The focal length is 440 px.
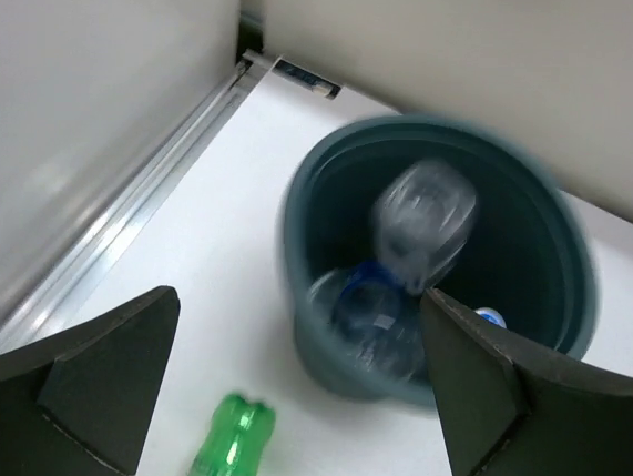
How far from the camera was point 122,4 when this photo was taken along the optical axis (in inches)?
16.96

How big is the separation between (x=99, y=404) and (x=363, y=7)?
0.610 meters

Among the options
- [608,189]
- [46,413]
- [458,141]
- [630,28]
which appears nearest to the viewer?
[46,413]

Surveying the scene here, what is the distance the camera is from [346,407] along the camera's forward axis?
47.7cm

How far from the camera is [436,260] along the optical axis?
1.133 ft

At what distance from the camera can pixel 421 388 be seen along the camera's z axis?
0.257m

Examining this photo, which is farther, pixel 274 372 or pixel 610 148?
pixel 610 148

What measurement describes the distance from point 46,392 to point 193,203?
504 mm

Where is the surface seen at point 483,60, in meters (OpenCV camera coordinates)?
(0.218, -0.231, 0.571)

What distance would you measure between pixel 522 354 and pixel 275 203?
20.02 inches

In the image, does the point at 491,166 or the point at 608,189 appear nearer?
the point at 491,166

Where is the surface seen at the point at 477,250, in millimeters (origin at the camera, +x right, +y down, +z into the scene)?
(152, 12, 413)

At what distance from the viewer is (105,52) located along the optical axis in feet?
1.459

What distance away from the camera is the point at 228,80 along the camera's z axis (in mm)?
697

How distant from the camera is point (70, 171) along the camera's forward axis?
1.595ft

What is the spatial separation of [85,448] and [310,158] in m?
0.252

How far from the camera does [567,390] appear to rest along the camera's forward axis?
6.3cm

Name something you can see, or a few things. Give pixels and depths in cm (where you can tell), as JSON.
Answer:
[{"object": "aluminium rail", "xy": [133, 223], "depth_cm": 54.9}, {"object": "blue-labelled bottle", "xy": [370, 316], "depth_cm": 35.5}, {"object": "bin", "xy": [320, 366]}, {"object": "plain clear bottle", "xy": [422, 228]}, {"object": "blue cap", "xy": [489, 316]}]
